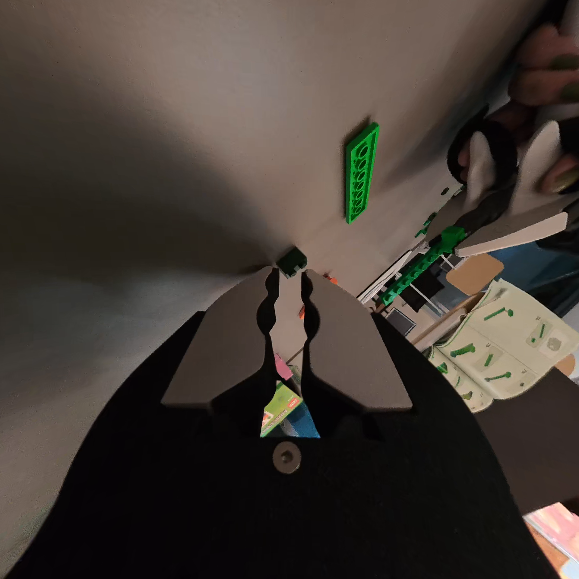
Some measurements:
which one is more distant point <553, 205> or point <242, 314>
point <553, 205>
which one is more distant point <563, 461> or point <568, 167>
point <563, 461>
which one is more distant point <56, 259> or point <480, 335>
point <480, 335>
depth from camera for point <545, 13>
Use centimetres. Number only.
13.9
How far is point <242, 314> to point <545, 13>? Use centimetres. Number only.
24.0
